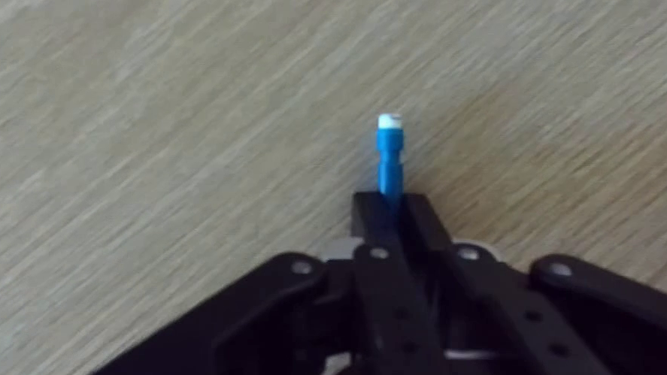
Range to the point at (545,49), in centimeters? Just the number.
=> 17.9
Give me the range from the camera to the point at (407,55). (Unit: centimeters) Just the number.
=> 17.4
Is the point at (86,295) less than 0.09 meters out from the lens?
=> No
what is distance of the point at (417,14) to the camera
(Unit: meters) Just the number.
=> 0.174
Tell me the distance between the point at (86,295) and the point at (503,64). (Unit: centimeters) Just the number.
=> 14.9
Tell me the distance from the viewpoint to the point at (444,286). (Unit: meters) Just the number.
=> 0.132
